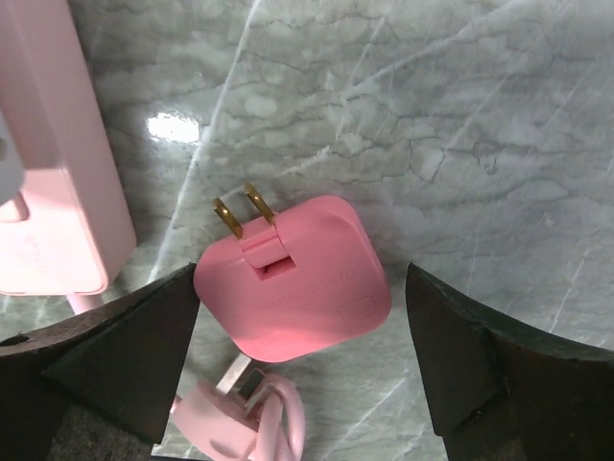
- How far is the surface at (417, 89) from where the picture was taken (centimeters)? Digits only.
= 11.9
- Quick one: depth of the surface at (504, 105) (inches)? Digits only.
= 4.7
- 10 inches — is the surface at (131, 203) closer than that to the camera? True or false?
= true
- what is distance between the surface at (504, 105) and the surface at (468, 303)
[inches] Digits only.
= 2.6
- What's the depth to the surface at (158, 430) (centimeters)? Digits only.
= 11.1
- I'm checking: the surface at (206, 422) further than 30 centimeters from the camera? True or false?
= false
